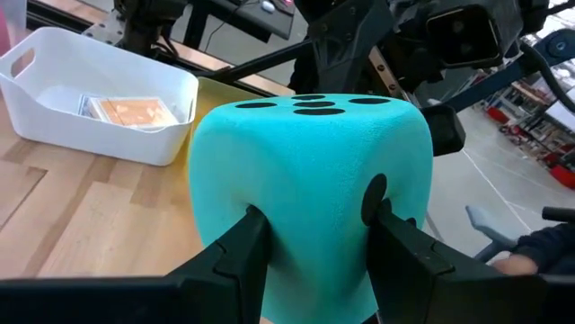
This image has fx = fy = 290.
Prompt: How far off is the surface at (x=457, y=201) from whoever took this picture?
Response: Roughly 270.6 cm

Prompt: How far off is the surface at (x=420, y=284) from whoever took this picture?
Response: Roughly 6.3 cm

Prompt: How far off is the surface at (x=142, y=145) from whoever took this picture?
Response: Roughly 35.8 cm

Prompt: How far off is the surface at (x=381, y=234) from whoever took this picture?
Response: Roughly 8.3 cm

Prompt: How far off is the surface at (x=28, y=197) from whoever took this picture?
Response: Roughly 28.7 cm

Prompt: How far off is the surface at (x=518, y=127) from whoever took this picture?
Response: Roughly 477.4 cm

